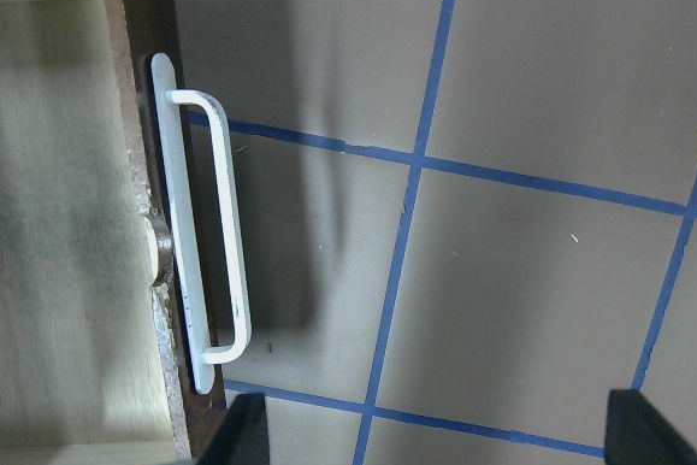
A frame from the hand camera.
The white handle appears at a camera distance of 34.8 centimetres.
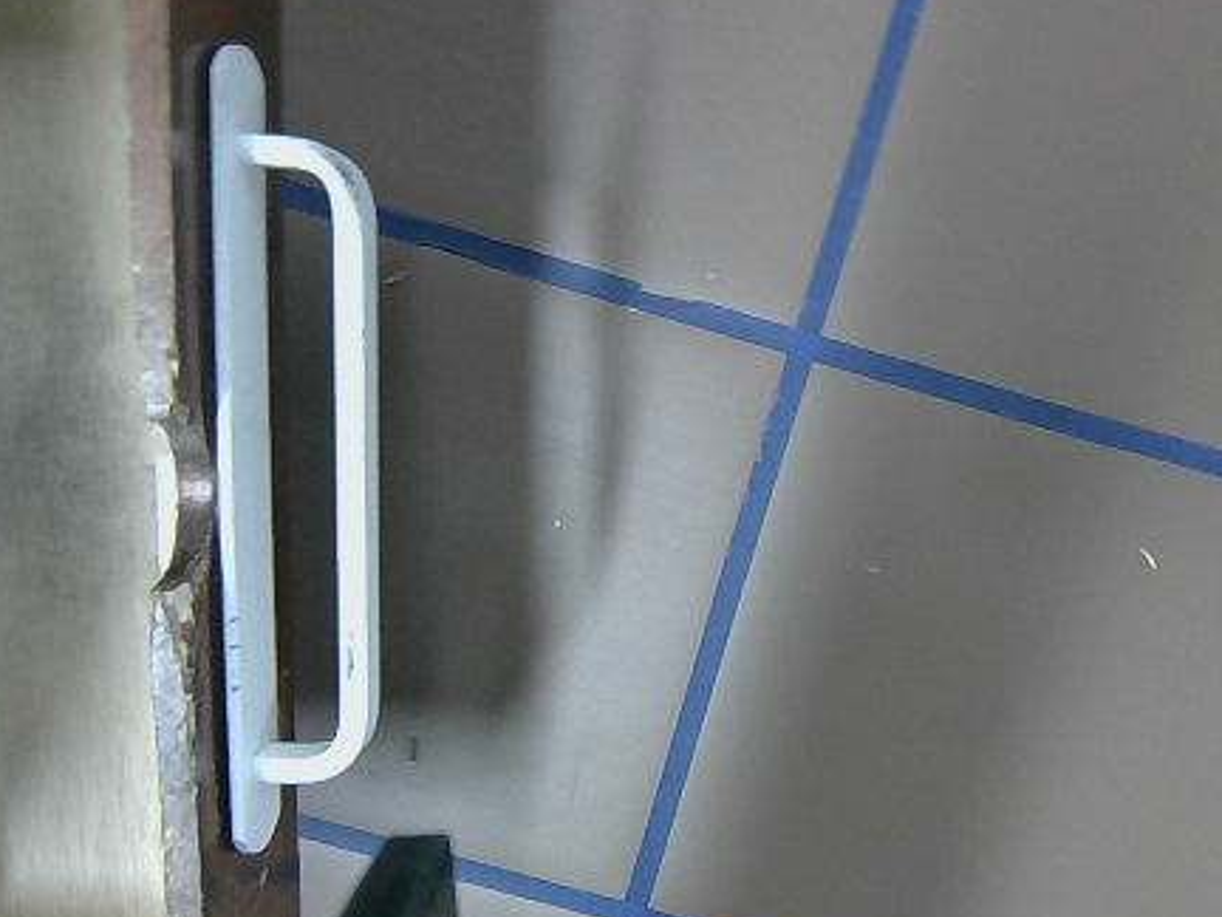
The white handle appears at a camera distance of 34.4 centimetres.
